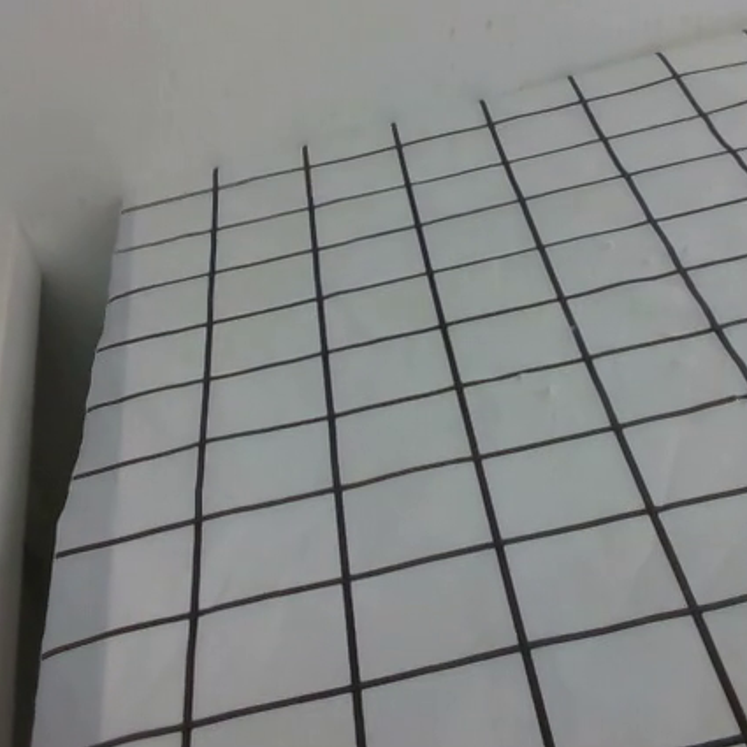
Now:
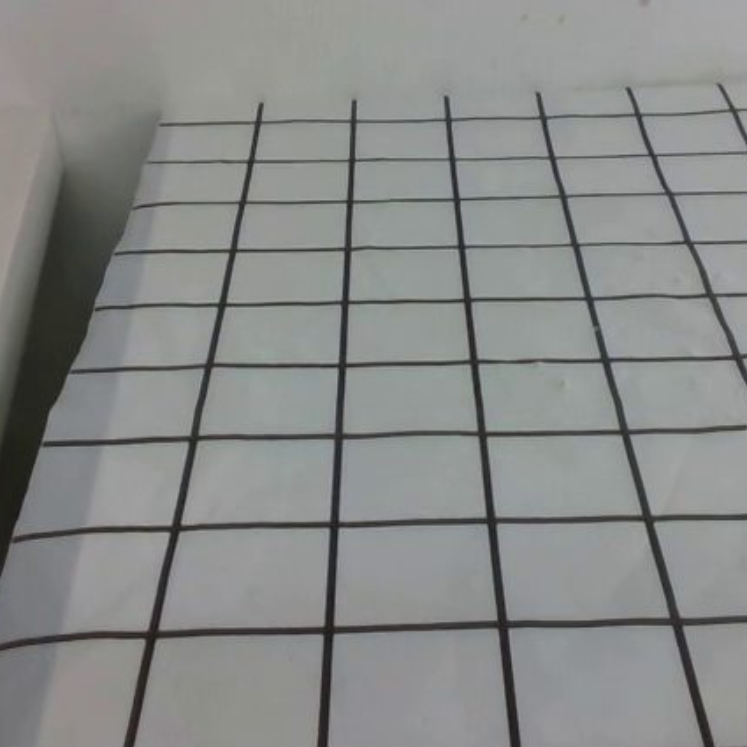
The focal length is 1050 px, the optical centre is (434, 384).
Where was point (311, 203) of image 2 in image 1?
[278, 258]
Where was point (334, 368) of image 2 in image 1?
[324, 421]
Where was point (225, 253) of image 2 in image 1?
[203, 328]
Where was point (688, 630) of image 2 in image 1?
[707, 616]
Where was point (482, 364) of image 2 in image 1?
[467, 387]
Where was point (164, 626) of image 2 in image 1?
[197, 715]
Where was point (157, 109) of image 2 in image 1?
[117, 197]
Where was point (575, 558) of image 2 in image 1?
[586, 565]
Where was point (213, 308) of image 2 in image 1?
[199, 385]
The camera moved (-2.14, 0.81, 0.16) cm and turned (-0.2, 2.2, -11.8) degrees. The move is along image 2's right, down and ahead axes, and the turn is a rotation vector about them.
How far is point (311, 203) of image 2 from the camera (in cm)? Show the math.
Same point in image 1: (278, 258)
Lens distortion: small
Without the rotation = (278, 258) rotated by (0.2, -2.2, 11.8) degrees = (266, 220)
Parallax in x = 266 - 311 = -45 px
Pixels from centre = 266 - 434 = -168 px
Depth = (focal length * move right - pixels from centre * move ahead) / parallax = (1050 * (-2.14) - (-168) * 0.16) / (-45) = (-2247 - (-26.88)) / (-45) = -2220.12 / (-45) = 49.3 cm
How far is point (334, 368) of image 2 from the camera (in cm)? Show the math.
Same point in image 1: (324, 421)
Lens distortion: small
Without the rotation = (324, 421) rotated by (0.2, -2.2, 11.8) degrees = (278, 390)
Parallax in x = 278 - 334 = -56 px
Pixels from centre = 278 - 434 = -156 px
Depth = (focal length * move right - pixels from centre * move ahead) / parallax = (1050 * (-2.14) - (-156) * 0.16) / (-56) = (-2247 - (-24.96)) / (-56) = -2222.04 / (-56) = 39.7 cm
